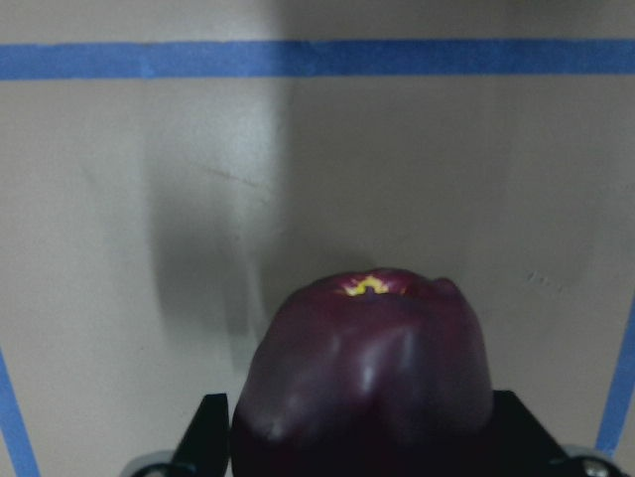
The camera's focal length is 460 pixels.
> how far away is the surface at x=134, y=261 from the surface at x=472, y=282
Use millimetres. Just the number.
118
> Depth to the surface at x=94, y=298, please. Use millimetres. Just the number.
160
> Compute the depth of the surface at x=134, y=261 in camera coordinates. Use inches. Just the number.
6.1
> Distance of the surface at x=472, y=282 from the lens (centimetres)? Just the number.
16.4
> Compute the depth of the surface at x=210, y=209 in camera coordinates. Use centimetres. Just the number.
15.1
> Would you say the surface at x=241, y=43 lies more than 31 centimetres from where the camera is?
Nope.
